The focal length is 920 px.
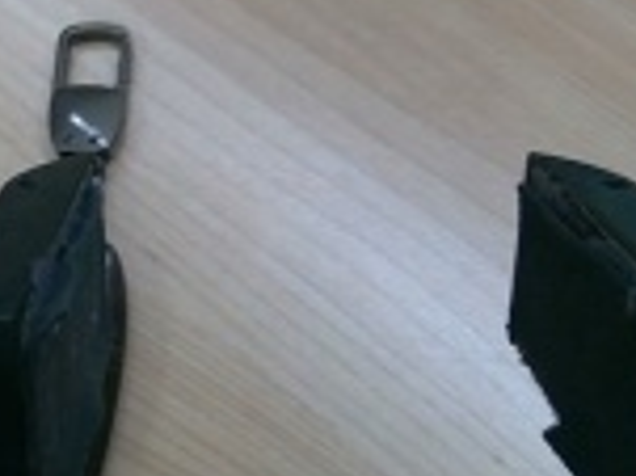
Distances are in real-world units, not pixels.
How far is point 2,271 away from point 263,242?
17.2 centimetres

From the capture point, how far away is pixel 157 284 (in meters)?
0.241

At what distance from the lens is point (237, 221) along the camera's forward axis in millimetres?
247

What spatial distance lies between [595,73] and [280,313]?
114 mm

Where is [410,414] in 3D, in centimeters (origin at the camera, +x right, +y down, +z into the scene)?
(2.2, 4.4, 23.6)

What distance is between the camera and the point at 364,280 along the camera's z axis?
0.804 ft

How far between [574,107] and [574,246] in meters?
0.186

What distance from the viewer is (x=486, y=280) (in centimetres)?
24.7

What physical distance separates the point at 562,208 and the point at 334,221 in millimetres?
158

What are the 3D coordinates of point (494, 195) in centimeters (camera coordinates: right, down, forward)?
(4.7, -1.2, 25.4)

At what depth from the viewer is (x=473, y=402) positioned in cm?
23.8

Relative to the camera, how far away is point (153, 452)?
22.8cm

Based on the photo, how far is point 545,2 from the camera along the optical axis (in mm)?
273

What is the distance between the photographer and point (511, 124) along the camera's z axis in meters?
0.261

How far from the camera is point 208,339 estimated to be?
237mm

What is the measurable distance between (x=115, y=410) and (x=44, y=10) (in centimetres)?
11.9

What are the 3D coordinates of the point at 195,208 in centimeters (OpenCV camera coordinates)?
(-3.4, -0.8, 24.7)

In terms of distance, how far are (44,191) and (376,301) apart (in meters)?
0.160
